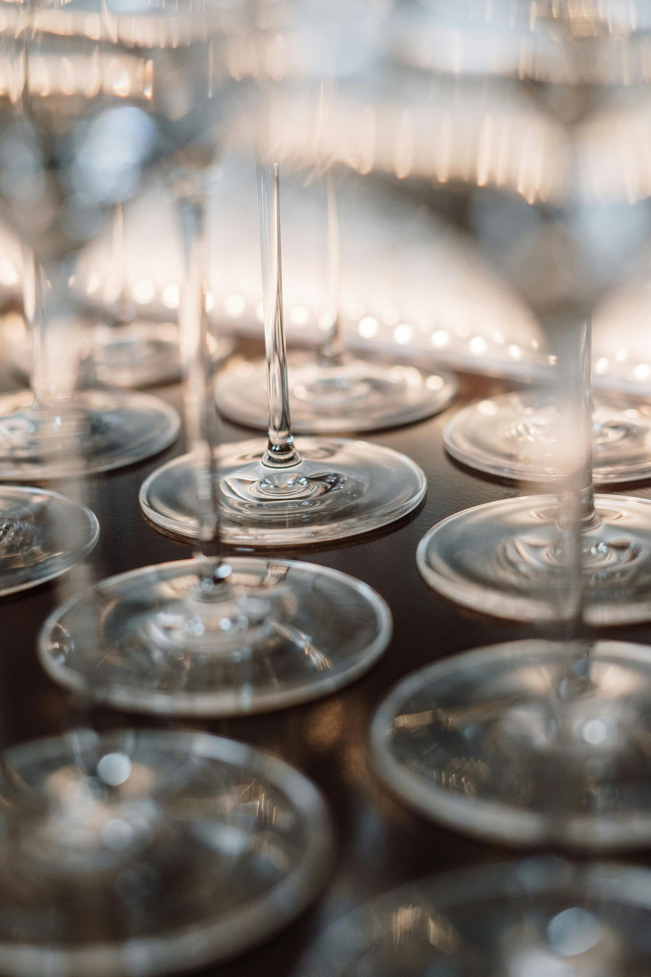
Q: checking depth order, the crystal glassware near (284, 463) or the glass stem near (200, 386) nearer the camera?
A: glass stem
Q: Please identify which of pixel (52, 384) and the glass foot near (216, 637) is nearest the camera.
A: glass foot near (216, 637)
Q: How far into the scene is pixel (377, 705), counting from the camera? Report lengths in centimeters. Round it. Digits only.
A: 37
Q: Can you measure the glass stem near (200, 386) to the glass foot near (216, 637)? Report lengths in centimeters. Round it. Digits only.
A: 6
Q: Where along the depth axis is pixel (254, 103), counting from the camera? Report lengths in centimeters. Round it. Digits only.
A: 35
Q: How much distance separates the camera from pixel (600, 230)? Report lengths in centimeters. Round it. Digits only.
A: 32
